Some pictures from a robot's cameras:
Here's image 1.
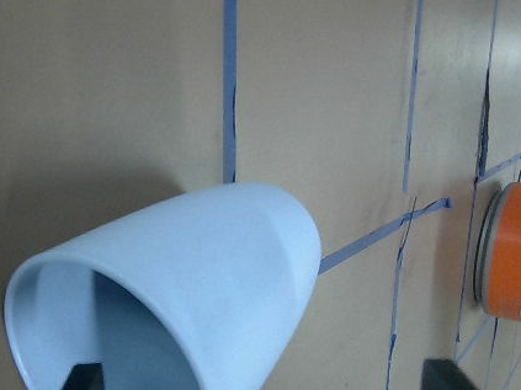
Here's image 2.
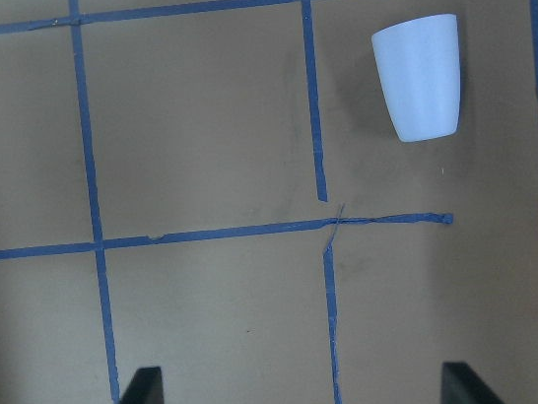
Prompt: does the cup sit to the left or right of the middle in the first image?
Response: left

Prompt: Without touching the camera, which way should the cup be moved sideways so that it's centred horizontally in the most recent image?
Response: left

